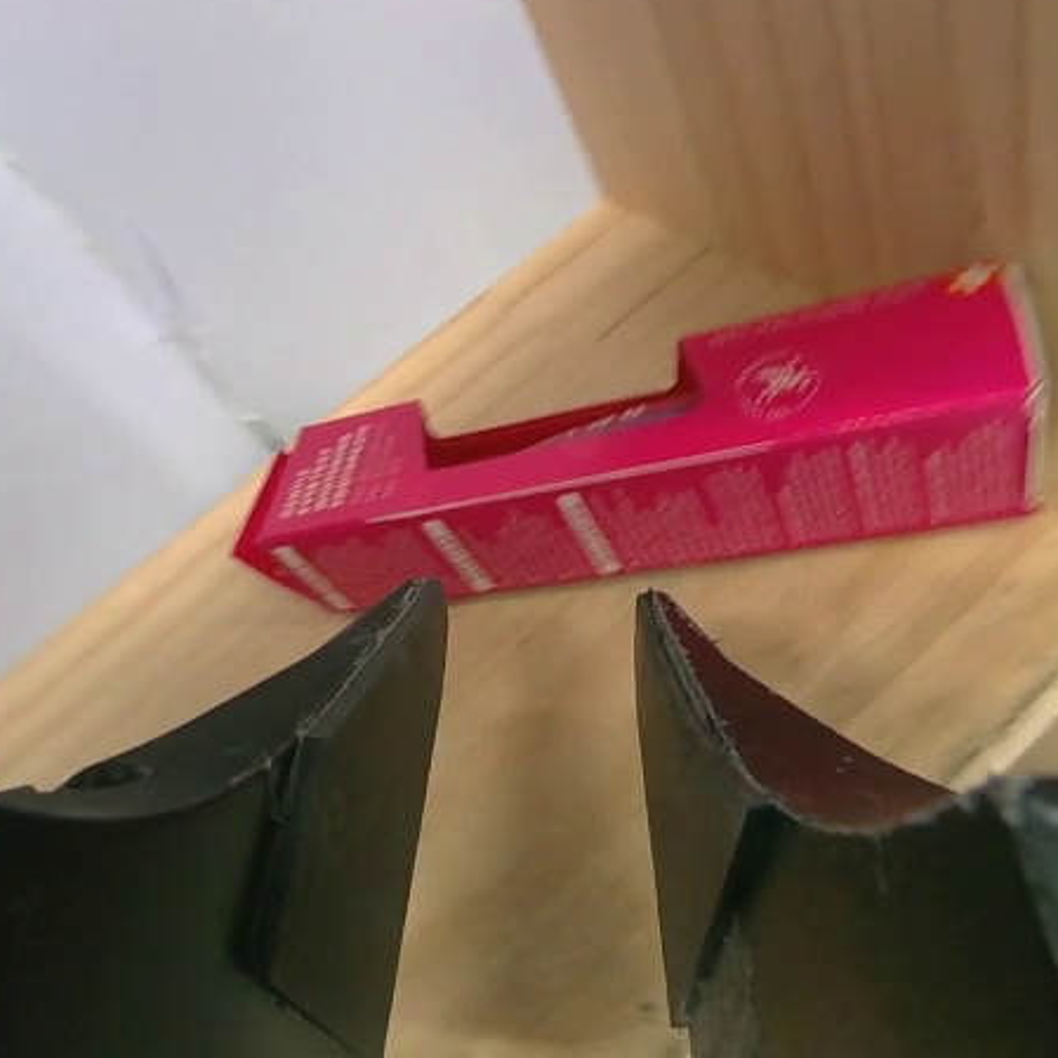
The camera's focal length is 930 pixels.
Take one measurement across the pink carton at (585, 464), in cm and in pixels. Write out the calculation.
Actual size ~ 15.8 cm
Edges: (243, 527), (1046, 381)
Apparent size = sqrt((1046 - 243)**2 + (527 - 381)**2) = 816 px
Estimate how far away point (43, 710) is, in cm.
24.8
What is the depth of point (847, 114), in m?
0.189
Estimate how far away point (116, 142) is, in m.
0.459
